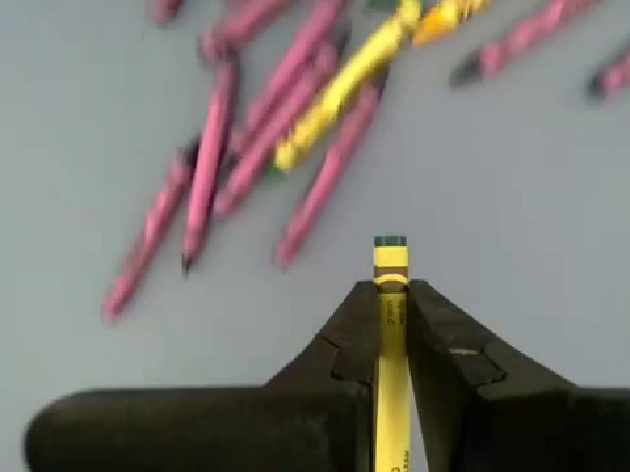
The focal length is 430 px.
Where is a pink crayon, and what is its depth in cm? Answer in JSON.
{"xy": [358, 118], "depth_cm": 16.7}
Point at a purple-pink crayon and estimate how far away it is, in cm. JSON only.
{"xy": [315, 78], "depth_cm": 16.4}
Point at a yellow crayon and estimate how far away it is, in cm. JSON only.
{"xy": [442, 19], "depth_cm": 15.7}
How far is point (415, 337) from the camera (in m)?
0.094
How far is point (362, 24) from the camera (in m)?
0.163
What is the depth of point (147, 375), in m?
0.206
